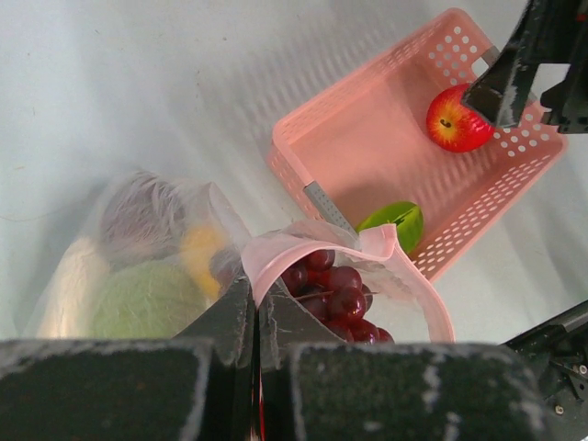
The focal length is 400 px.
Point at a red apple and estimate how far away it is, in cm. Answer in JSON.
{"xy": [459, 130], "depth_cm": 45.2}
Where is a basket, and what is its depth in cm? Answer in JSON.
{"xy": [356, 161], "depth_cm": 47.3}
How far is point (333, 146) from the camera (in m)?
0.471
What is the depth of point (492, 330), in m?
0.468
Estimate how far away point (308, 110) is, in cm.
39.3
